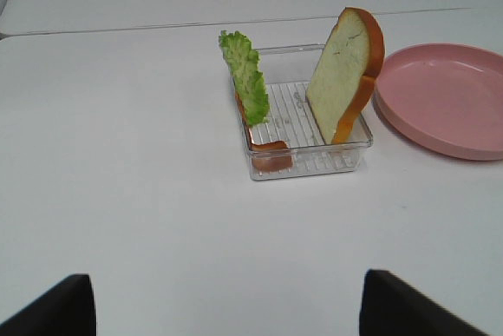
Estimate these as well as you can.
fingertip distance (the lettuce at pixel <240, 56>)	43 centimeters.
